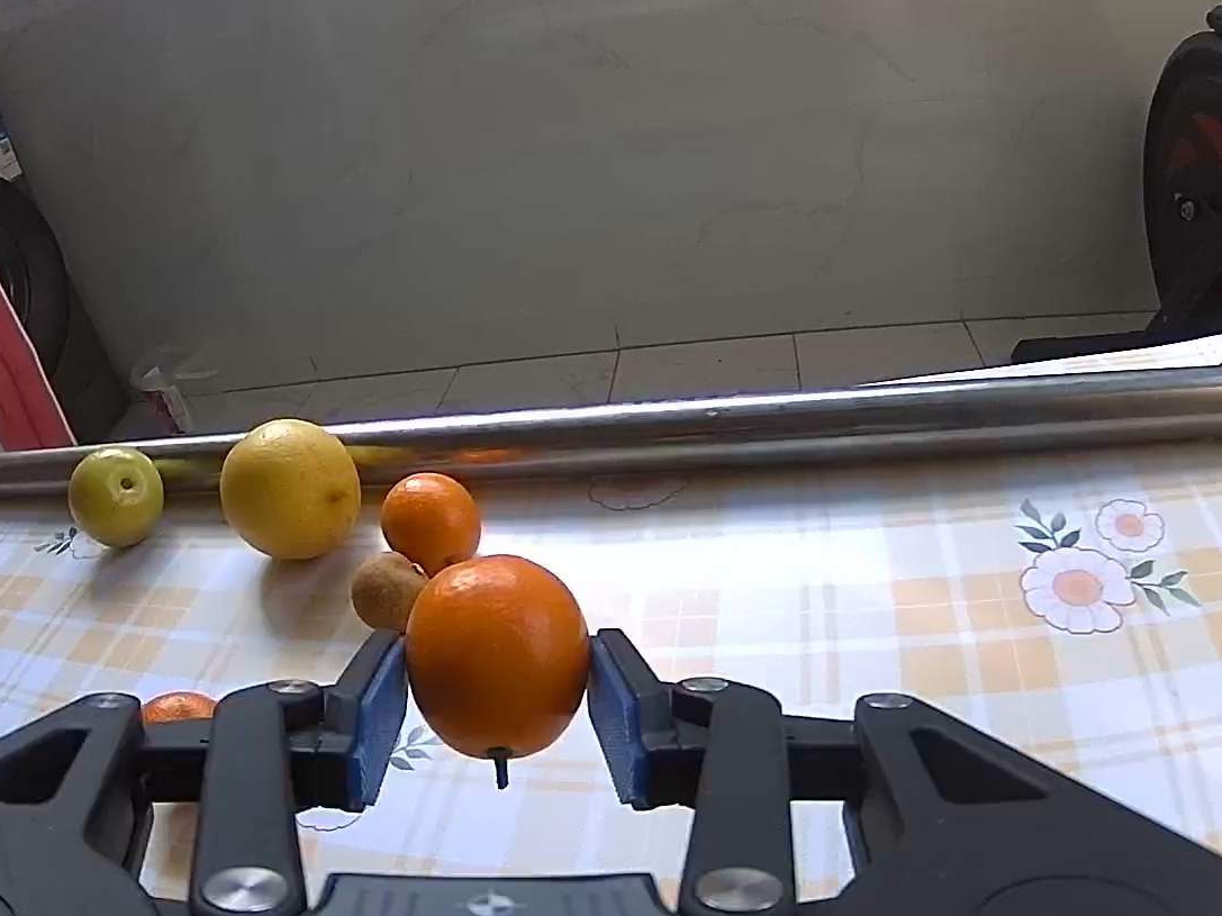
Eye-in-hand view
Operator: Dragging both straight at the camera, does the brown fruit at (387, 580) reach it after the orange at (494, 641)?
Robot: Yes.
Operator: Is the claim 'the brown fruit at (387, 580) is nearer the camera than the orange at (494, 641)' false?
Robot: Yes.
